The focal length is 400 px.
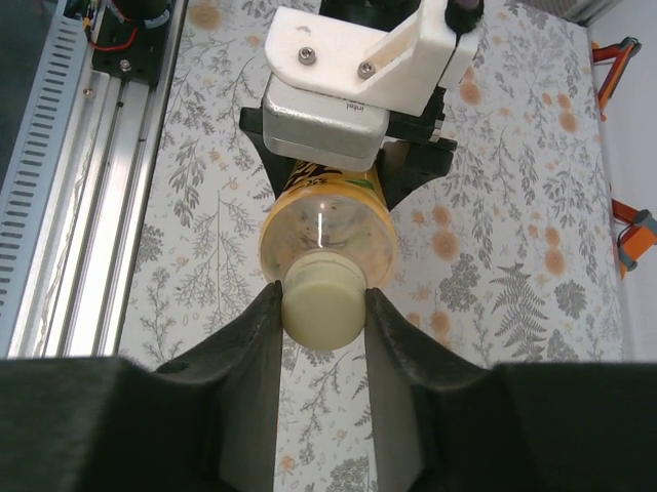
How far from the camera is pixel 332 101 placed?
0.132 m

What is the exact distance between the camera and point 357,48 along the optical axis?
0.446 ft

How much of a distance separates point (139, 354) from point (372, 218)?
1.117 ft

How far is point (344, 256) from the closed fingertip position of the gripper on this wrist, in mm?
16

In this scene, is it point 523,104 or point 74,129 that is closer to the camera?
point 74,129

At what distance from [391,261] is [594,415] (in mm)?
147

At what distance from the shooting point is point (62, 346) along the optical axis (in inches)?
15.21

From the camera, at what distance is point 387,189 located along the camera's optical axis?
0.232 meters

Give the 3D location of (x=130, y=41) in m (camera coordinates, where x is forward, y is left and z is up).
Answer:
(0.462, 0.231, 0.235)

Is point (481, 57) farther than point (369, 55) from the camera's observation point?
Yes

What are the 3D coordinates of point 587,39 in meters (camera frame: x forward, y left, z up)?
(0.786, -0.506, 0.404)

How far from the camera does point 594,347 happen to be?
1.969 ft

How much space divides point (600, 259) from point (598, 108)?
0.986ft

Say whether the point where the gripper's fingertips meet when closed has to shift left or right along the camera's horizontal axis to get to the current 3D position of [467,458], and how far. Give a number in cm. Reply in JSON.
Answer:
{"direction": "right", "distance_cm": 1.9}

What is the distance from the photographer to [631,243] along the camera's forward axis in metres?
0.675

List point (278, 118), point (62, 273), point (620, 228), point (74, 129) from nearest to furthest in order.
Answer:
point (278, 118) < point (62, 273) < point (74, 129) < point (620, 228)

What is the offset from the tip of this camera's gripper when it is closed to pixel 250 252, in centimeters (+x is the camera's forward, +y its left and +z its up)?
(31.7, 9.0, 1.0)

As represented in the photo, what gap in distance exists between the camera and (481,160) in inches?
24.11

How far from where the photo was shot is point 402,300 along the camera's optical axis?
51.4 cm

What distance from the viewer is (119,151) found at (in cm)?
44.6

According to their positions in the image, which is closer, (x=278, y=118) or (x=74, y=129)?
(x=278, y=118)

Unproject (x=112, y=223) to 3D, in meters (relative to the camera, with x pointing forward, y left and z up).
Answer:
(0.426, 0.232, 0.022)

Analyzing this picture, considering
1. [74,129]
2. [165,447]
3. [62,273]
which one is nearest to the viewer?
[165,447]

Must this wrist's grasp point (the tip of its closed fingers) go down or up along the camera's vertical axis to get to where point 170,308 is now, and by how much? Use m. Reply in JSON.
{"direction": "down", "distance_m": 0.048}

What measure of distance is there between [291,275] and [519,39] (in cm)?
76.0

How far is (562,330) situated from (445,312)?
20.0 centimetres

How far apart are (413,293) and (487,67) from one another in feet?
1.361
